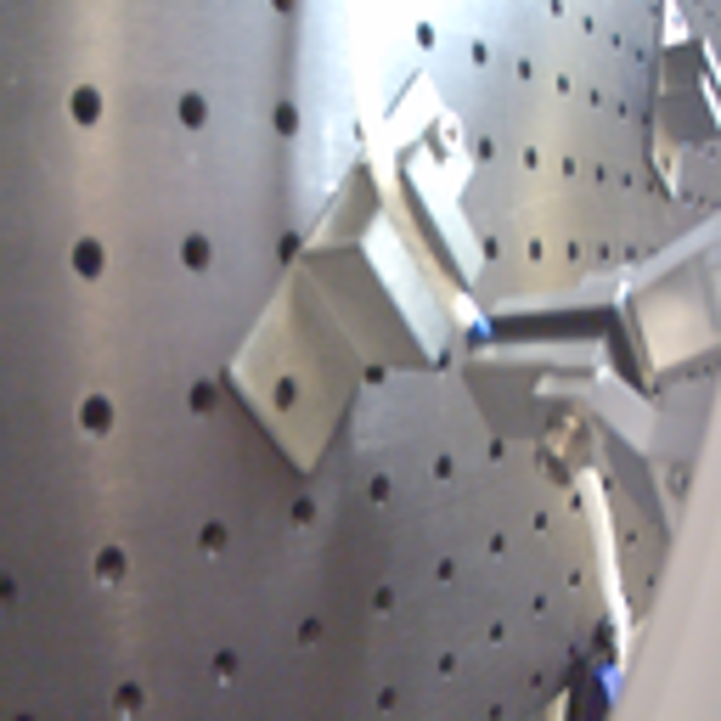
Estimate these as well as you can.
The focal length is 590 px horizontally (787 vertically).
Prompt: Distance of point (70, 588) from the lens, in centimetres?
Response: 11.3 cm

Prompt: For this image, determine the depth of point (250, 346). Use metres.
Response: 0.135 m

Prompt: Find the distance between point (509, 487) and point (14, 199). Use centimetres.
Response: 16.4 cm

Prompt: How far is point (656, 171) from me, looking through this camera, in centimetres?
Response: 26.4 cm

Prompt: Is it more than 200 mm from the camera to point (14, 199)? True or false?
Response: False

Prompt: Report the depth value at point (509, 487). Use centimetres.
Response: 19.9 cm

